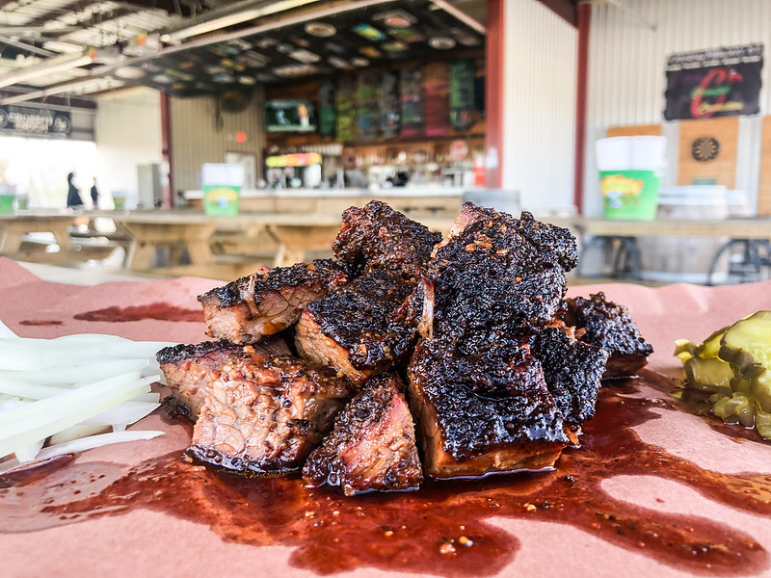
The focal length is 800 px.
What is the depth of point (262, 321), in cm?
158.8
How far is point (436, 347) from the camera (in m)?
1.413
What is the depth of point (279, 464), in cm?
140.1
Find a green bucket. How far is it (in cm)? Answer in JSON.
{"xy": [630, 194], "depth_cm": 283.8}
